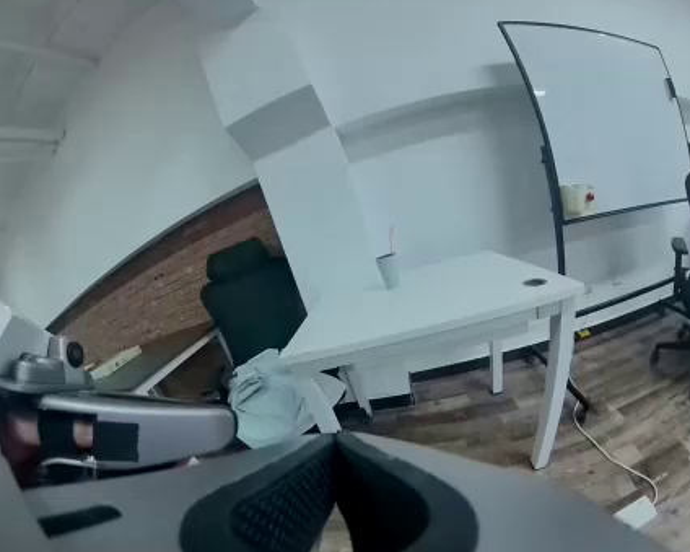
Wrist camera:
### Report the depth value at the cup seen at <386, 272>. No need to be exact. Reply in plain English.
The cup seen at <386, 272> lies at roughly 89 cm from the camera.

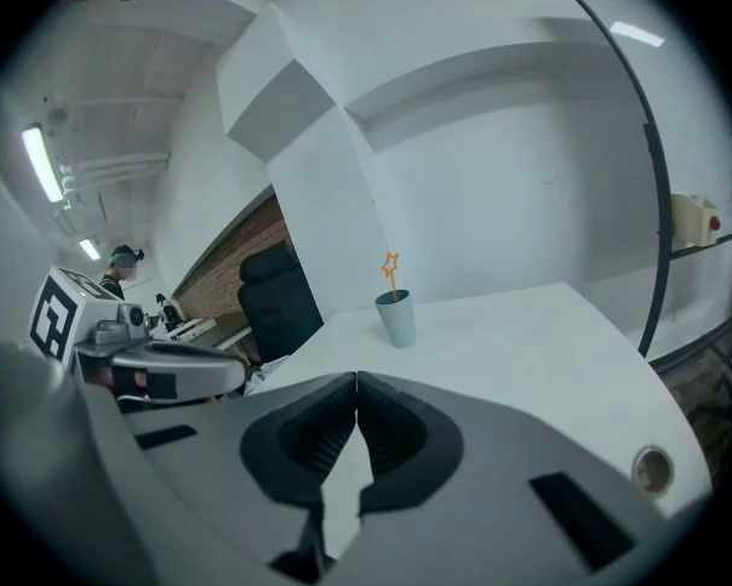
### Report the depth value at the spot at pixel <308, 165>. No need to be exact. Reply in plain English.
The spot at pixel <308, 165> lies at roughly 55 cm from the camera.

